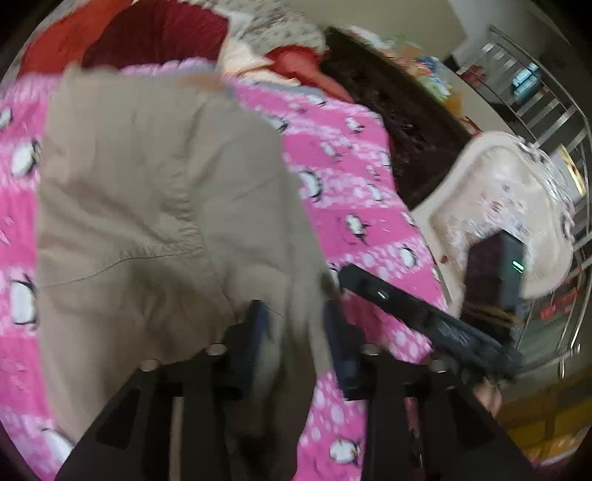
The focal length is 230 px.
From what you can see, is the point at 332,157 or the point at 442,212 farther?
the point at 442,212

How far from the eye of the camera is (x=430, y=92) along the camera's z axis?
557 mm

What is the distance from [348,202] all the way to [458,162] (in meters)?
0.45

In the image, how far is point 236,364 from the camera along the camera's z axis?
74 mm

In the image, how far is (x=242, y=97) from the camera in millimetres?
324

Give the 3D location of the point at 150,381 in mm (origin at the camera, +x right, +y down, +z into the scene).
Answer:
(-53, 48, 59)

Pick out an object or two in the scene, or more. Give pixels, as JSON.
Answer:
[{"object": "trousers", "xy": [155, 207]}]

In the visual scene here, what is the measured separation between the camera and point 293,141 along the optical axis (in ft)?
1.10

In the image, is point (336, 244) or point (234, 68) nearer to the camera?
point (336, 244)

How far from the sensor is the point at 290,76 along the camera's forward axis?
52.0cm

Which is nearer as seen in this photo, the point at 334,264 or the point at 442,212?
the point at 334,264

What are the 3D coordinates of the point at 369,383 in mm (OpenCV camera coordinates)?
(25, 46, 65)

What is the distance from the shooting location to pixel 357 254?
0.35 meters

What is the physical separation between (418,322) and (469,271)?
117mm

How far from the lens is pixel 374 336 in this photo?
29.9 cm

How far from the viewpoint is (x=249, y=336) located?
9.0 cm

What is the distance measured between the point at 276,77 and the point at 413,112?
0.50 metres

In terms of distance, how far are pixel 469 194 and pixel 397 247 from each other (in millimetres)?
356
